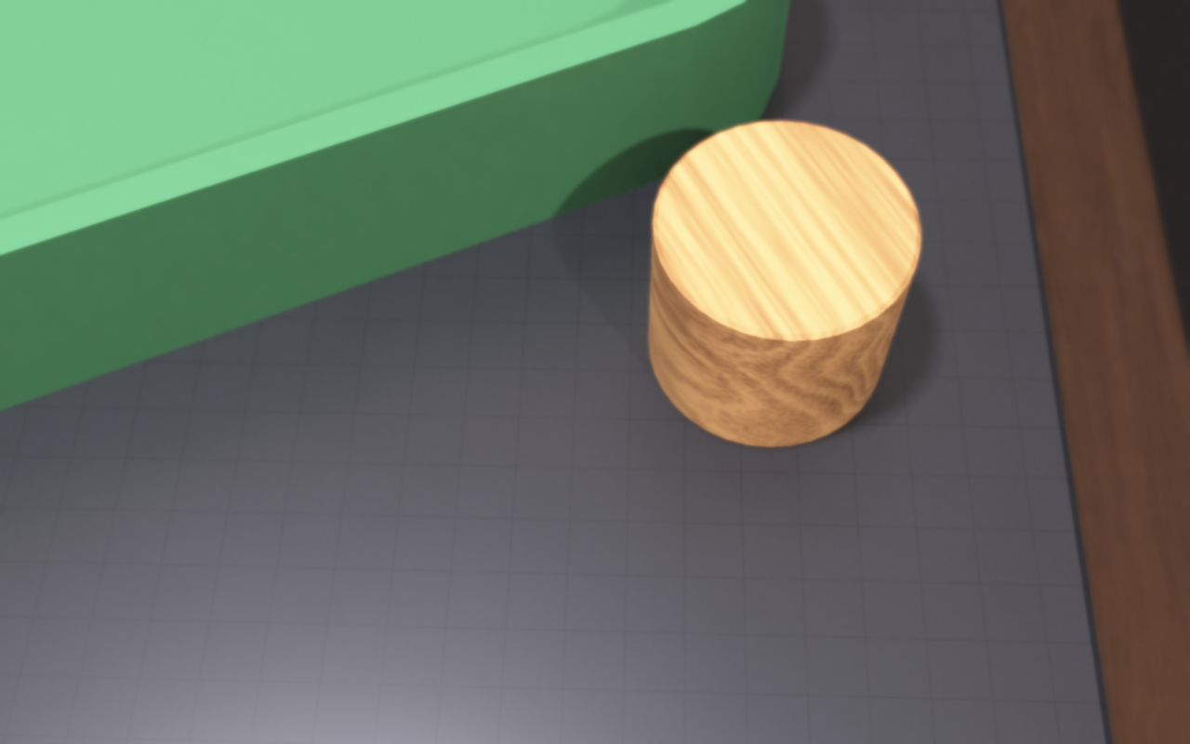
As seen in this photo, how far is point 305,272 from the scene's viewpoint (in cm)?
27.5

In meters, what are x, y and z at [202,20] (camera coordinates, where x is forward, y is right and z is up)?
(0.317, -0.088, 0.079)

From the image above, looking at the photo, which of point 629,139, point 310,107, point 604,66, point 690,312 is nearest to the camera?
point 690,312

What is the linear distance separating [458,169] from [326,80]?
58 mm

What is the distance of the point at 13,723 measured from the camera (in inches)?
9.55

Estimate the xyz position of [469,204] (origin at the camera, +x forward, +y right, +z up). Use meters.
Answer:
(0.278, -0.025, 0.033)

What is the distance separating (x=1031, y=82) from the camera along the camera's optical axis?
1.183 metres

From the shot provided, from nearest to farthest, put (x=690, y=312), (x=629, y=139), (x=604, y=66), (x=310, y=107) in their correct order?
(x=690, y=312), (x=604, y=66), (x=629, y=139), (x=310, y=107)

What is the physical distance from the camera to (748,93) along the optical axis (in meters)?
0.292

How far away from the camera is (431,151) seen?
0.852ft

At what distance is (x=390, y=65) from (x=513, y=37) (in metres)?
0.028

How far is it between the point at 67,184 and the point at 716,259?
14.4 centimetres

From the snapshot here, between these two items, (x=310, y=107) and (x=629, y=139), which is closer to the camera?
(x=629, y=139)

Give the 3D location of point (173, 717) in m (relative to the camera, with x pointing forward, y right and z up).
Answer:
(0.243, -0.073, -0.060)

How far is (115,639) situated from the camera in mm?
250

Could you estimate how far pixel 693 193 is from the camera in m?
0.245

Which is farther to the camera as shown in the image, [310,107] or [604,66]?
[310,107]

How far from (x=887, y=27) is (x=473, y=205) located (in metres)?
0.108

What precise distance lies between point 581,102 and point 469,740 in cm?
11.8

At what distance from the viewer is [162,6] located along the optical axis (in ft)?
1.048

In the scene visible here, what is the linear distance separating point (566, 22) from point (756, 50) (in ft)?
0.175

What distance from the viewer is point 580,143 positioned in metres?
0.276

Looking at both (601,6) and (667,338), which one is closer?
(667,338)
